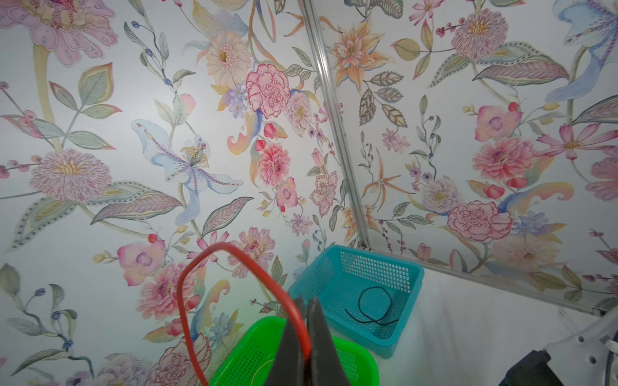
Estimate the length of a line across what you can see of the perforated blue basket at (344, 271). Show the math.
Actual size ≈ 34.7 cm
Edge pixels: (306, 270), (410, 314)
Size in the image = √((410 - 306)² + (314 - 270)²) = 113 px
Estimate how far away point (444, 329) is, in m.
0.558
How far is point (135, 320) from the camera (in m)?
0.458
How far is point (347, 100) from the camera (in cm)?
79.6
